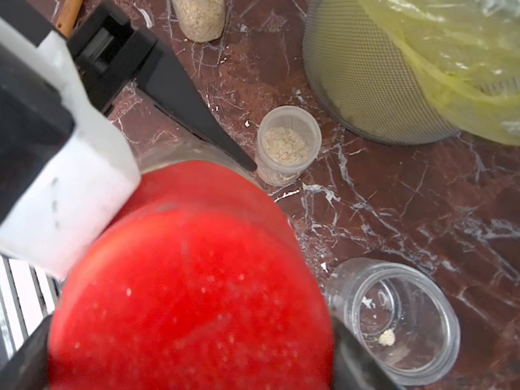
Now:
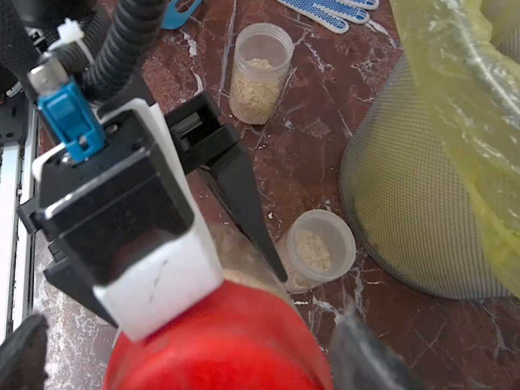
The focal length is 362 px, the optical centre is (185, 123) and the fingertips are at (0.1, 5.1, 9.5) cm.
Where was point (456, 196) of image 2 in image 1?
[397, 51]
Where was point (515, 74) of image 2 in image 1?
out of view
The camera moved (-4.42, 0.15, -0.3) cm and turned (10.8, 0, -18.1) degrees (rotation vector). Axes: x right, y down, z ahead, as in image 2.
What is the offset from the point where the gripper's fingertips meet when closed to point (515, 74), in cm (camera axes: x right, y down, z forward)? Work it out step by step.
Same point in image 1: out of view, so can't triangulate
Depth ≈ 17.8 cm
Right of the camera ≈ 16.3 cm
Down from the camera ≈ -2.2 cm
From the fingertips = (right, down, depth) − fingertips = (16.3, -2.2, 17.8) − (0.1, 5.1, 9.5) = (16.2, -7.3, 8.3) cm
Between the fingers? no
